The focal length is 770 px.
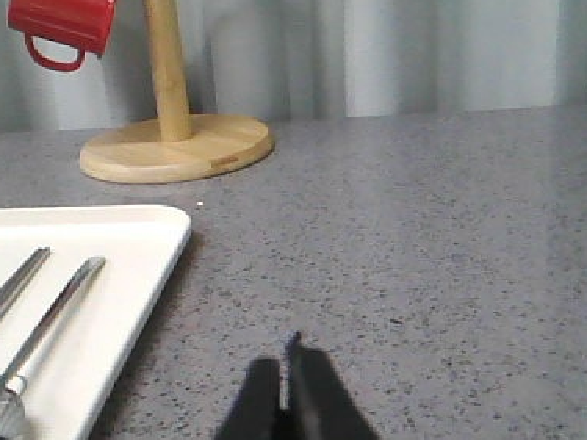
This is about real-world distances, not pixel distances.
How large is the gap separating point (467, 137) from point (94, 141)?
28.9 centimetres

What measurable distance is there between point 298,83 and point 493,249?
31.5 cm

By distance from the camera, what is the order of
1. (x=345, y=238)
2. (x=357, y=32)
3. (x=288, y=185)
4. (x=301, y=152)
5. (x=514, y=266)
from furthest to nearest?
(x=357, y=32) → (x=301, y=152) → (x=288, y=185) → (x=345, y=238) → (x=514, y=266)

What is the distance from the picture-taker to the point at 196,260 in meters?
0.41

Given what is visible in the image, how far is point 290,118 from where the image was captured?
673mm

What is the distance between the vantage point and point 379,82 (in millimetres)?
652

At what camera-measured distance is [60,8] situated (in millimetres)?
508

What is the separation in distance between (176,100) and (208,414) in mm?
335

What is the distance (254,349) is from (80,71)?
1.404 ft

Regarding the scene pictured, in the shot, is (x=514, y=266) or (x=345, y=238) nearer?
(x=514, y=266)

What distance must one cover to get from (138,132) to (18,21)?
0.13 m

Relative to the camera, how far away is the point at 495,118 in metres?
0.63

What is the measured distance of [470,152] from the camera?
1.823 ft

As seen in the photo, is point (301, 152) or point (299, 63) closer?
point (301, 152)

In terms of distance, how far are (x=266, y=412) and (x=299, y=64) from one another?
1.939 feet

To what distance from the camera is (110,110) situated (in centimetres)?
68.6

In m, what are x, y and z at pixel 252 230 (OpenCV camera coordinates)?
(-0.024, 0.006, 0.446)

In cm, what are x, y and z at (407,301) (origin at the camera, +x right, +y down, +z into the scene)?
(5.3, 3.8, 35.9)

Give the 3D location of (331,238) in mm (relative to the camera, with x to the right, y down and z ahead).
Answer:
(21, 10, 430)

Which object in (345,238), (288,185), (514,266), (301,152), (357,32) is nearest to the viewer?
(514,266)

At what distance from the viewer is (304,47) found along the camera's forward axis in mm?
659

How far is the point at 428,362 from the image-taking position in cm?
31.2

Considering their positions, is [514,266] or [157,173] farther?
[157,173]
